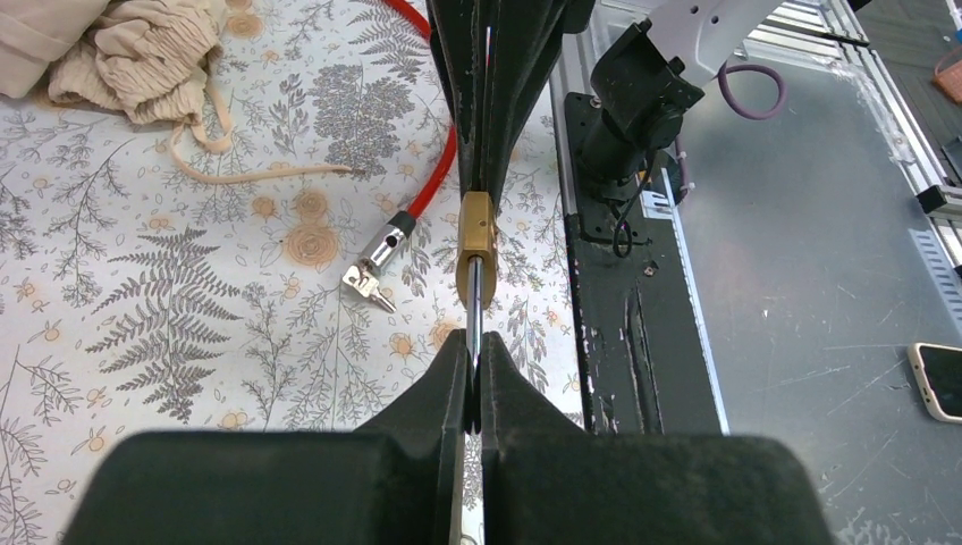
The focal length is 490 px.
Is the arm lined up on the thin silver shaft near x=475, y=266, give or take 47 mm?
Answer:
Yep
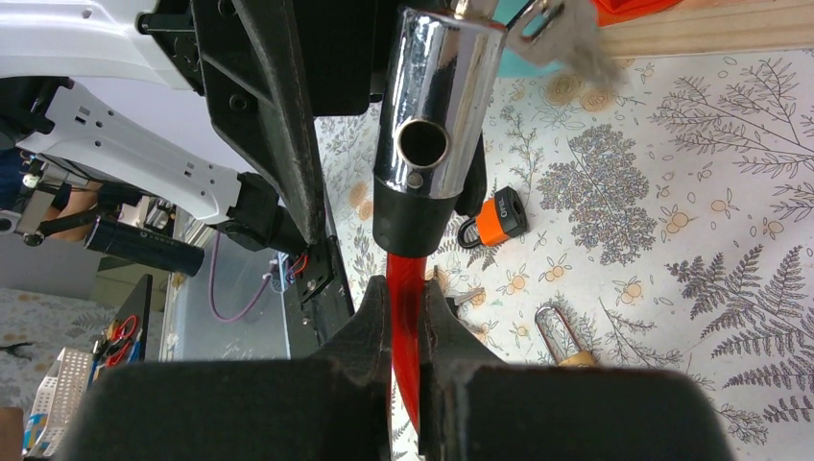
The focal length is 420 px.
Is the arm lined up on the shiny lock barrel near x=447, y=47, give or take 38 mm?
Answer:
Nope
